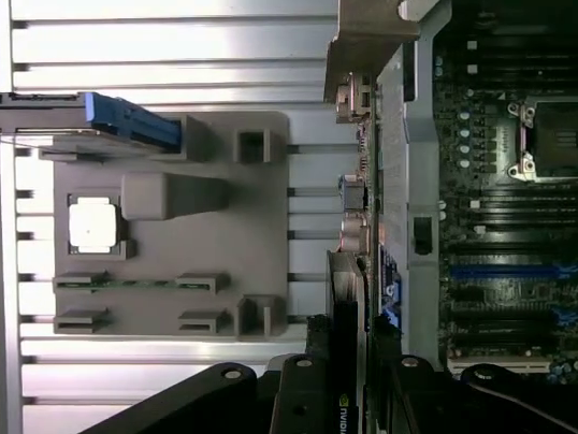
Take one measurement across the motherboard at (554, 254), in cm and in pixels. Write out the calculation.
Physical size: about 30.6 cm
Edges: (554, 35), (554, 382)
Size in the image = 382 - 35 = 347 px
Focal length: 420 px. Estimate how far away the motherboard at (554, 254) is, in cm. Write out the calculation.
Depth = focal length * physical size / size in the image = 420 * 30.6 / 347 = 37.0 cm
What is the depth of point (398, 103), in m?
0.256
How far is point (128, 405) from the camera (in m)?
0.403
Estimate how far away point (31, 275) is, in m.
0.404
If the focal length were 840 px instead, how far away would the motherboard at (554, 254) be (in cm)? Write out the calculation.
Depth = focal length * physical size / size in the image = 840 * 30.6 / 347 = 74.1 cm
